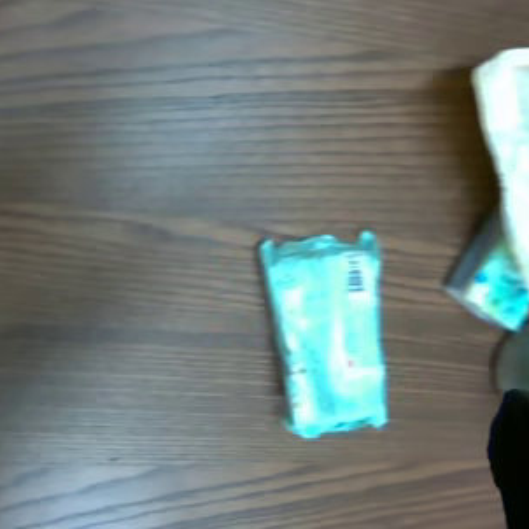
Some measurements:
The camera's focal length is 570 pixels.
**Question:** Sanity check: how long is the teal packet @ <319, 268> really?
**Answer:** I'd guess 122 mm.

